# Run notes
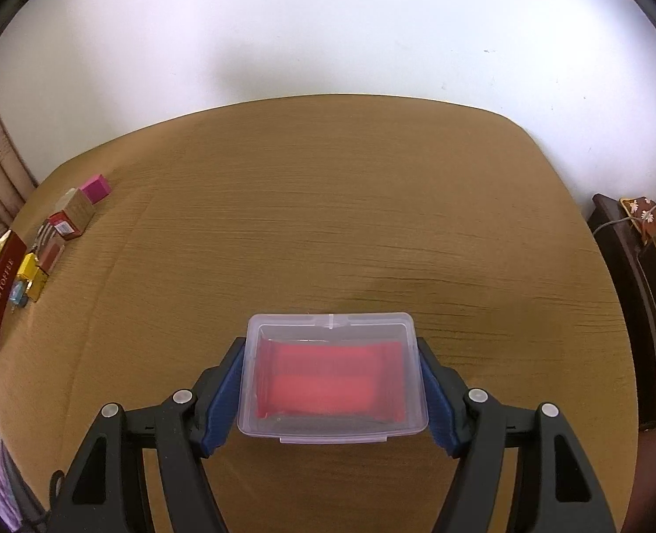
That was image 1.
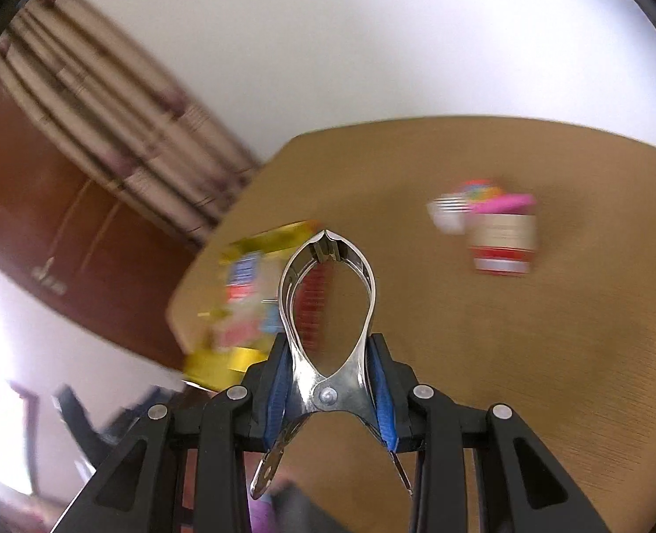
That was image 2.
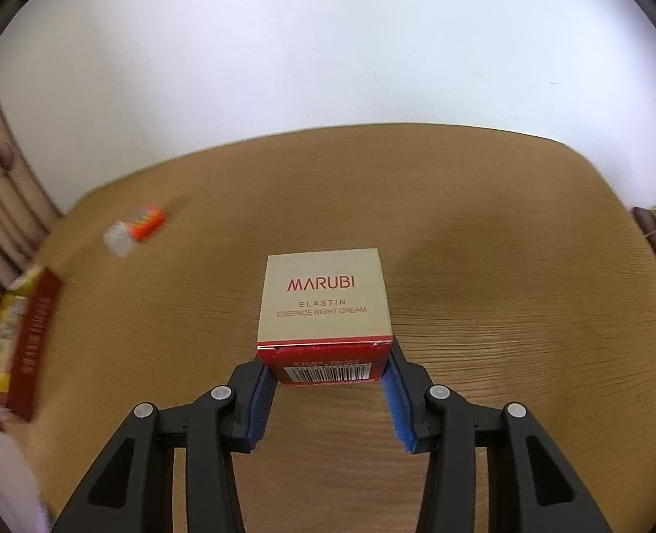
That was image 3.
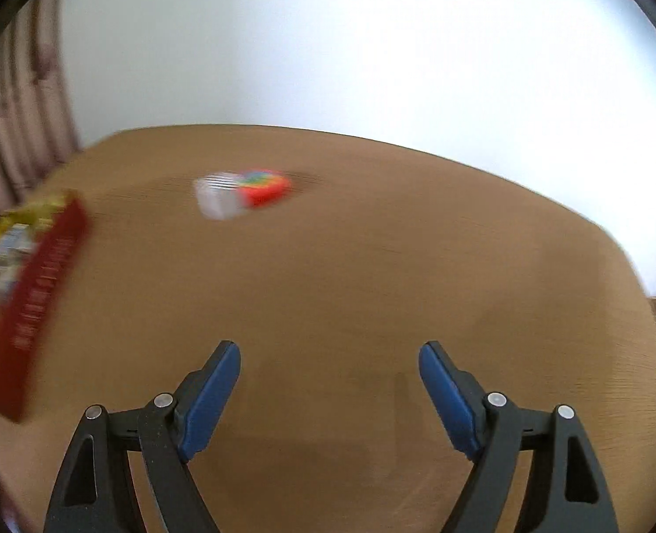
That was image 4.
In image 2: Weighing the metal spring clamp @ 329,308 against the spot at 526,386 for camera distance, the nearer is the spot at 526,386.
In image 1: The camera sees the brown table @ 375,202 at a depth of 0.19 m.
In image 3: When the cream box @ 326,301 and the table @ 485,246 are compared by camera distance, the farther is the table.
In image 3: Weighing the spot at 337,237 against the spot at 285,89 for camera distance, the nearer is the spot at 337,237.
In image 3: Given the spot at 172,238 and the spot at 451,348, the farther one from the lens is the spot at 172,238.
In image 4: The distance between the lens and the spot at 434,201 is 0.23 m.
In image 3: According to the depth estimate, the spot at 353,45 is 0.29 m from the camera.
